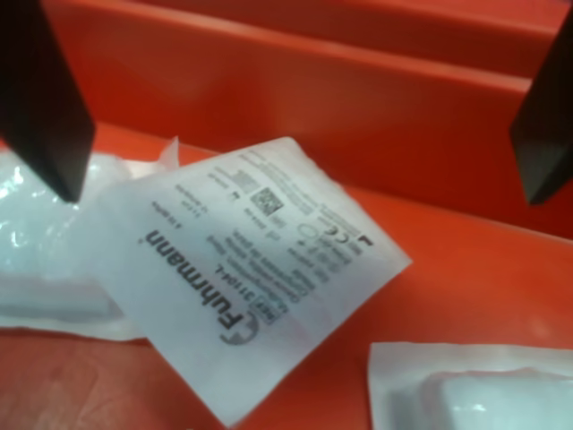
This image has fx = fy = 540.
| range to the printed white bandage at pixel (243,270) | 14.9cm |
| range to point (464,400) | 13.3cm |
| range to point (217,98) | 19.3cm |
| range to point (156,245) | 14.9cm |
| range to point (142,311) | 13.8cm |
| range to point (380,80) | 16.4cm |
